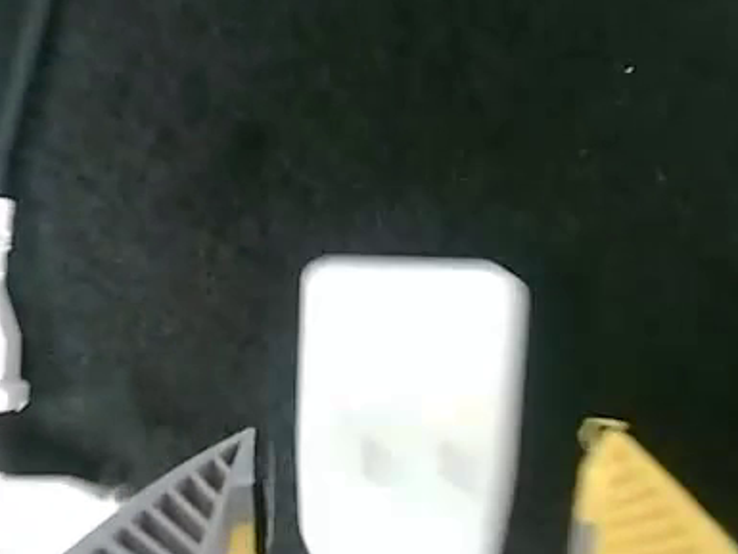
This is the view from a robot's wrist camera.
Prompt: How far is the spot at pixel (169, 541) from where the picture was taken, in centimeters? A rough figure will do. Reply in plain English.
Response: 10 centimeters from the camera.

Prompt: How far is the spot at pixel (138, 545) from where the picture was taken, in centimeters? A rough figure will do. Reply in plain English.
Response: 10 centimeters from the camera.

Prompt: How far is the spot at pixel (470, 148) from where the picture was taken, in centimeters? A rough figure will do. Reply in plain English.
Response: 16 centimeters from the camera.

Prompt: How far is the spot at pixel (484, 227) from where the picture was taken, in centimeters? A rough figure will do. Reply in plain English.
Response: 16 centimeters from the camera.

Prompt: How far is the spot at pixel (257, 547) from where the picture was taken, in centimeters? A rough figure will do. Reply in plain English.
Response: 11 centimeters from the camera.

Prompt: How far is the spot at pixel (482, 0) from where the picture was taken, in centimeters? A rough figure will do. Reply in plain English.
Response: 15 centimeters from the camera.

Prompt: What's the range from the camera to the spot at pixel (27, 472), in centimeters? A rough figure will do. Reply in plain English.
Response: I'd estimate 16 centimeters.

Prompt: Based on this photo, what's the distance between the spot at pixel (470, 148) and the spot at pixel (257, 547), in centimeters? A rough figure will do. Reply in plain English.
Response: Best guess: 8 centimeters.

